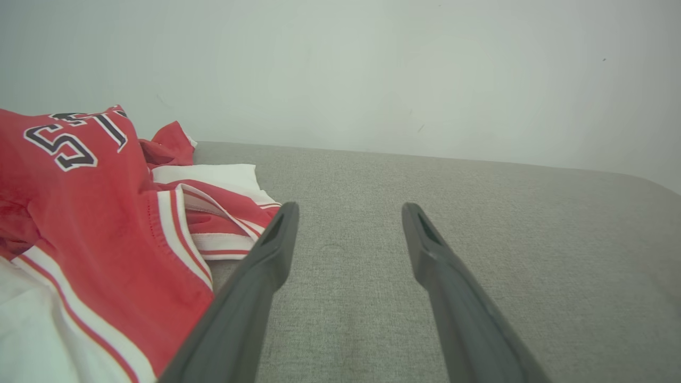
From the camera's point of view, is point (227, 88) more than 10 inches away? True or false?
true

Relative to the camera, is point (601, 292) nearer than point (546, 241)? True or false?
true

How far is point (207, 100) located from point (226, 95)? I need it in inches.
1.8

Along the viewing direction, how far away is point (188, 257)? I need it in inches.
6.5

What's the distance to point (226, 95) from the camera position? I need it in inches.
21.8

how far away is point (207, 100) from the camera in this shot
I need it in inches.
21.9

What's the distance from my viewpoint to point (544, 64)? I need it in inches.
21.2

